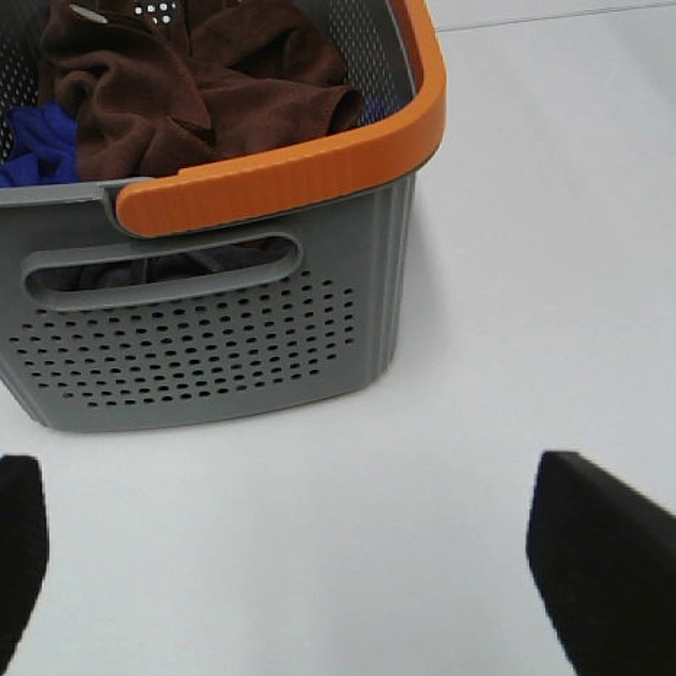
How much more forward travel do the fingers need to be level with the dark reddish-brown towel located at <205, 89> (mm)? Roughly 399 mm.
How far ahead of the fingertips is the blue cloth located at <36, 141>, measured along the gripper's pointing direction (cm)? Roughly 38.8 cm.
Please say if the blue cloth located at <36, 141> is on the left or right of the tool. Left.
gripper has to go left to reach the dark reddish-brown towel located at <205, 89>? Yes.
